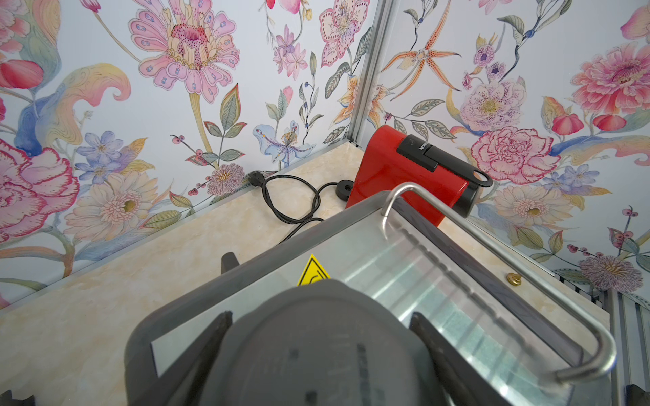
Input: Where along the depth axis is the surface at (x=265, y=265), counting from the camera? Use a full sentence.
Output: The distance between the camera and the surface at (x=265, y=265) comes out to 132 mm.
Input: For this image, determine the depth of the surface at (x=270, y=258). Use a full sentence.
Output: The surface at (x=270, y=258) lies at roughly 134 mm from the camera.
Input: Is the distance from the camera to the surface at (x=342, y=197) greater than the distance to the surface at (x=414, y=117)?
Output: No.
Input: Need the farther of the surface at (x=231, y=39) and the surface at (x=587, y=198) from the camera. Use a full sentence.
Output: Depth comparison of the surface at (x=231, y=39) and the surface at (x=587, y=198): the farther is the surface at (x=587, y=198).
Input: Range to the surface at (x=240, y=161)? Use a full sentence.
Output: The distance between the lens and the surface at (x=240, y=161) is 525 mm.
